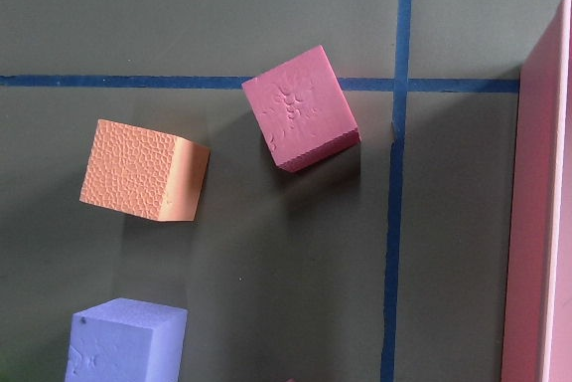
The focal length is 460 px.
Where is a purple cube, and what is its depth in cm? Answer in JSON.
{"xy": [126, 341], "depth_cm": 31.7}
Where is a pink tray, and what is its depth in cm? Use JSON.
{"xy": [568, 376], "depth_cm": 33.2}
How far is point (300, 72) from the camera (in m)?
0.306
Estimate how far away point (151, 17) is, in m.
0.381
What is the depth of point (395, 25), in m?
0.355
